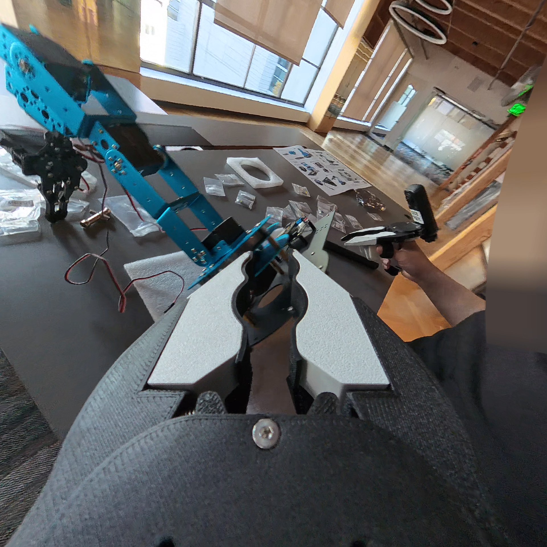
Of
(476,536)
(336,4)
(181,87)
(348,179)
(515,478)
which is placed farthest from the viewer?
(336,4)

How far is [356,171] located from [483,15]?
3409 millimetres

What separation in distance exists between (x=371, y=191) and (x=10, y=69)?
104.8cm

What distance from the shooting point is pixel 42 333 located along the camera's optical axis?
22.1cm

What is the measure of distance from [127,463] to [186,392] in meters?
0.019

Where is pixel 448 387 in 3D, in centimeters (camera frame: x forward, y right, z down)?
(30.6, 23.4, 15.2)

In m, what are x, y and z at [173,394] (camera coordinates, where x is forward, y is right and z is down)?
(0.062, -0.027, 0.033)

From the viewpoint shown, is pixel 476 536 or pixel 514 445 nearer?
pixel 476 536

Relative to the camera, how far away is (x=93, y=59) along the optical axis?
2160 millimetres

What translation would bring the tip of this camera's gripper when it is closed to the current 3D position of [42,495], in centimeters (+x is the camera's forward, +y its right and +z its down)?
(-10.7, -4.5, 5.8)

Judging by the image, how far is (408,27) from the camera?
9.881 feet

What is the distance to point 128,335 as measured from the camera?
251 mm

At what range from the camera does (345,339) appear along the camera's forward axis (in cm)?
7.6

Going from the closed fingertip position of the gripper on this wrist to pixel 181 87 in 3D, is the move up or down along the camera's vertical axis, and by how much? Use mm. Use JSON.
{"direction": "up", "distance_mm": 2523}

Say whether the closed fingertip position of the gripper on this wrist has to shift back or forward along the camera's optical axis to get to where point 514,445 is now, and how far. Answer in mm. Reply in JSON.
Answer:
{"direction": "forward", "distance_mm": 74}

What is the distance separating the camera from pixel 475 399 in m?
0.275

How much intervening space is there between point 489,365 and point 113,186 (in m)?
0.608

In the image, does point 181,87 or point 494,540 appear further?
point 181,87

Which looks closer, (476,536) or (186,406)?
(476,536)

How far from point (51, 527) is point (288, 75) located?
6.428 meters

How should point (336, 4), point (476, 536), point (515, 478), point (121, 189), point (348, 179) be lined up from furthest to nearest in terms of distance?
point (336, 4), point (348, 179), point (121, 189), point (515, 478), point (476, 536)

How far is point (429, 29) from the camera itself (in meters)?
3.242

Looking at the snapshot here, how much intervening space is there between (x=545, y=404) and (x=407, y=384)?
30.5 cm

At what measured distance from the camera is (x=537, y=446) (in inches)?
8.46

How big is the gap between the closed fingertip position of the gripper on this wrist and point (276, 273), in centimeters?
8.1

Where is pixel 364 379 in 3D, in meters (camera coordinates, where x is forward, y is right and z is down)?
(0.065, 0.026, 0.030)

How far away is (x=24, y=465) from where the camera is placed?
0.794 meters
